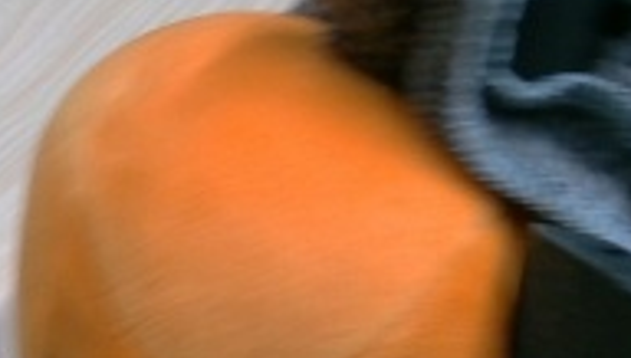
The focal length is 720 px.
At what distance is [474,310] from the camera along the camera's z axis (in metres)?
0.09

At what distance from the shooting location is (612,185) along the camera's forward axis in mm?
123

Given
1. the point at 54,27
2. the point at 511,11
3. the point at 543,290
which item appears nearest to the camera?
the point at 543,290

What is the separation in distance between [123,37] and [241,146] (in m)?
0.27

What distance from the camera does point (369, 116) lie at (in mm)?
119

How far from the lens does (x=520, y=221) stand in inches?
4.65

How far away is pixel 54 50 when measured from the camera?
0.33m

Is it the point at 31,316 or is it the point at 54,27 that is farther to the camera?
the point at 54,27

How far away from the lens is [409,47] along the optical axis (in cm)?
12.0

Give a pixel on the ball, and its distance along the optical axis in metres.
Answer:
(264, 300), 0.099 metres

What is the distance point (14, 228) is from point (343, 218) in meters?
0.17

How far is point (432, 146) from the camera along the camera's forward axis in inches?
4.67

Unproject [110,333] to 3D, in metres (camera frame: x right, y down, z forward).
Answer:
(-0.030, 0.022, 0.099)

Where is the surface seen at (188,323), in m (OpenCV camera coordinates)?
(-0.018, 0.020, 0.098)

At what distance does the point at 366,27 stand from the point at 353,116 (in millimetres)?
15

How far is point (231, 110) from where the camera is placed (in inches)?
4.46

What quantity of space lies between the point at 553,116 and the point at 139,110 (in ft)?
0.22
